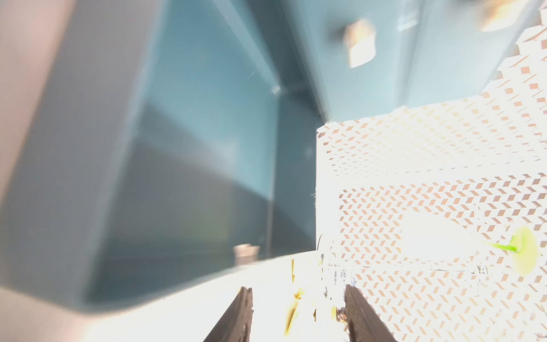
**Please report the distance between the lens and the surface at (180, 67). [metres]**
0.128 metres

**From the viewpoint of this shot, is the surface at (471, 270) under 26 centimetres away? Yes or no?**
No

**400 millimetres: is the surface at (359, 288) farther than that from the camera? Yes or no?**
Yes

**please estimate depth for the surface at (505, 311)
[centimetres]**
58.2 centimetres

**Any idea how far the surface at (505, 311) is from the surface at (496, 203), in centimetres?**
32.0 centimetres

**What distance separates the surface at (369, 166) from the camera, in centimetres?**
74.0 centimetres

